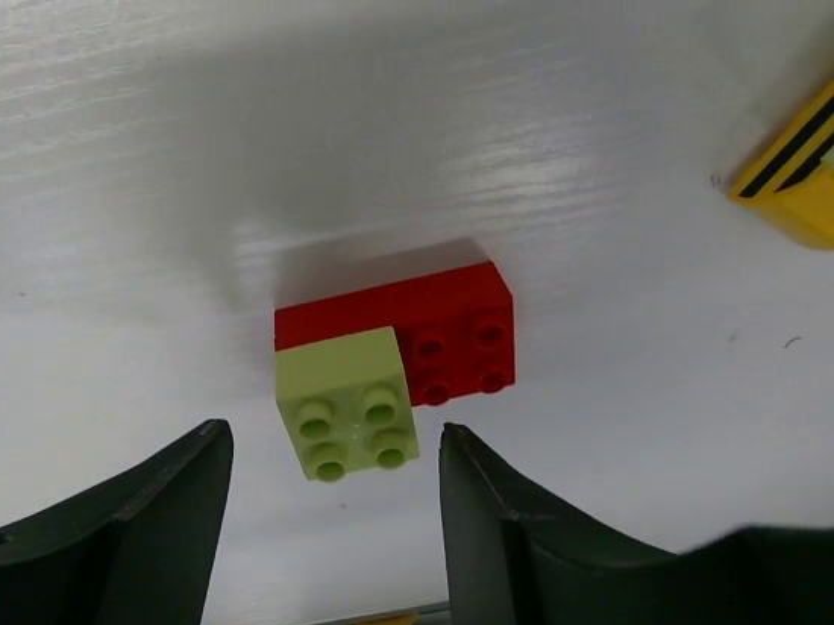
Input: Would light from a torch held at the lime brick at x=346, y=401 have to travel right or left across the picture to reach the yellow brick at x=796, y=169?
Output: right
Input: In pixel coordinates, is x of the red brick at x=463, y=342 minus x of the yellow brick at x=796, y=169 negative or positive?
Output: negative
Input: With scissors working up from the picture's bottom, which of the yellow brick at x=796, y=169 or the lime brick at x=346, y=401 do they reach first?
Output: the lime brick
